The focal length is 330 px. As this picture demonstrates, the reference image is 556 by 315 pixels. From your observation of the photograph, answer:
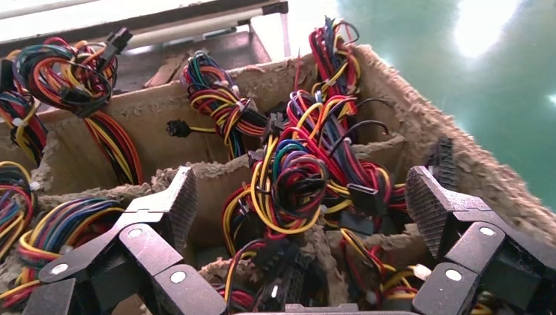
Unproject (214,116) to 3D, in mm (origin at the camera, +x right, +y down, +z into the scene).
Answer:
(-52, -33, 268)

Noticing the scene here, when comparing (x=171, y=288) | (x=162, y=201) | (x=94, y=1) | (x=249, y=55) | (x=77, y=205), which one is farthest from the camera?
(x=249, y=55)

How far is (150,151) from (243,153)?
95 millimetres

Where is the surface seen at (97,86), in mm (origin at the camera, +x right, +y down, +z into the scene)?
(-142, -56, 256)

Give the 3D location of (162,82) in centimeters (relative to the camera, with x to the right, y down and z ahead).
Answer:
(-45.9, -30.1, 130.3)

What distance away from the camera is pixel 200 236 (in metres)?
0.276

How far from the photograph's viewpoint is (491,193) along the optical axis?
181 millimetres

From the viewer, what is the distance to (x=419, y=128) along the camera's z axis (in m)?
0.229

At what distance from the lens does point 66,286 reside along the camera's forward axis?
8.0 centimetres

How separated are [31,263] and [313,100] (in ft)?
0.641

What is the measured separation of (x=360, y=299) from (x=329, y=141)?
10.3 cm

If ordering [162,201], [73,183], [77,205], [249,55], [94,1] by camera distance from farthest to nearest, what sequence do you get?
[249,55] → [94,1] → [73,183] → [77,205] → [162,201]

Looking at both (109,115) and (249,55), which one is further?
(249,55)

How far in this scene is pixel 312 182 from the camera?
15.7 cm

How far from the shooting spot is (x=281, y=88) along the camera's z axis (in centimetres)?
30.3

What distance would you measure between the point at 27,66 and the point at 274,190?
212 millimetres

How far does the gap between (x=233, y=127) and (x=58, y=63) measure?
5.49 inches

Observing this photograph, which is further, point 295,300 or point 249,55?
point 249,55

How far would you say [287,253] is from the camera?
0.172 metres

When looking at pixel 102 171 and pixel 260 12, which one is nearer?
pixel 102 171

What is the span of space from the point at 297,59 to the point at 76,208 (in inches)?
8.08

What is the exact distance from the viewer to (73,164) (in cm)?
28.6

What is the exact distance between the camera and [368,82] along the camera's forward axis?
0.939 feet
